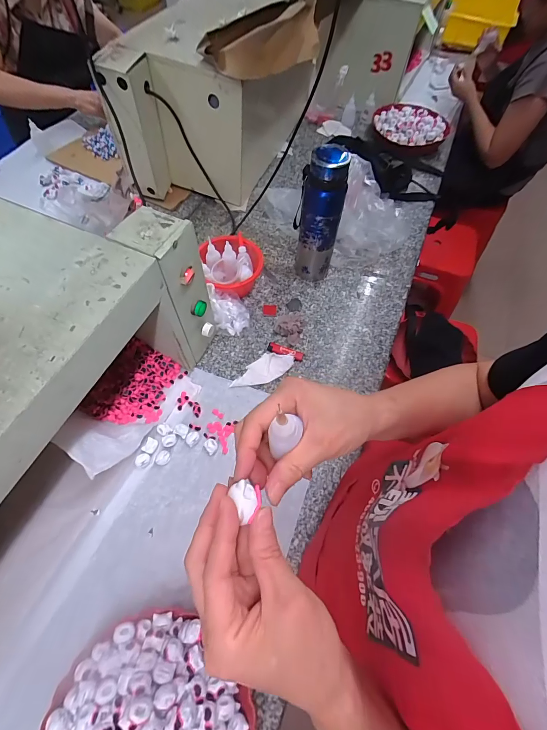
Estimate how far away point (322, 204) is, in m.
0.65
